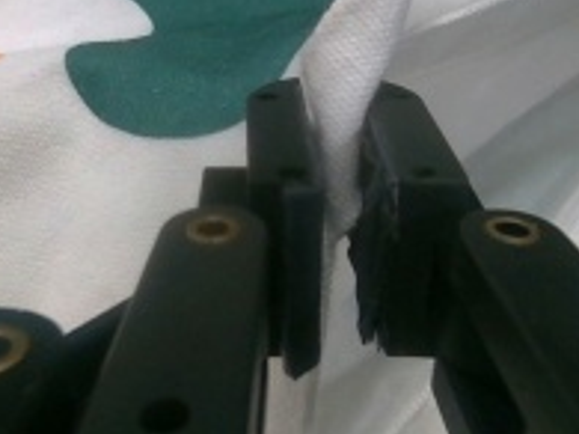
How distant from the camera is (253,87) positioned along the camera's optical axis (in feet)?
0.477

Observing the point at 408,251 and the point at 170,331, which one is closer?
the point at 170,331

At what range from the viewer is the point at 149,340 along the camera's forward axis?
63mm

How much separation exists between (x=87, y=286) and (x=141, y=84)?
46 mm

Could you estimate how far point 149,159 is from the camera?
136 mm

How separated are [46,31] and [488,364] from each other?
15.4 cm

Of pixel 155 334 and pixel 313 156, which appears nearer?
pixel 155 334

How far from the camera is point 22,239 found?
13.5 centimetres

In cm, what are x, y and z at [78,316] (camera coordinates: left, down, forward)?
(4.3, 2.0, 13.0)

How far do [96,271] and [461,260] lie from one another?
0.081m

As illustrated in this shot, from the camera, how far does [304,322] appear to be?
0.093 meters

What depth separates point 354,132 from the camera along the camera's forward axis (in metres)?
0.109

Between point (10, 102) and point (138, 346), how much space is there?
10.0 cm

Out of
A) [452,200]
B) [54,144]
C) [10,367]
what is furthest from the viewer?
[54,144]

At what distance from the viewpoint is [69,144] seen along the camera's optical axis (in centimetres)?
13.8

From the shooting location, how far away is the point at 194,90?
142 millimetres

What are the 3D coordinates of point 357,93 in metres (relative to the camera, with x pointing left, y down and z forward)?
(-0.011, -0.021, 0.109)
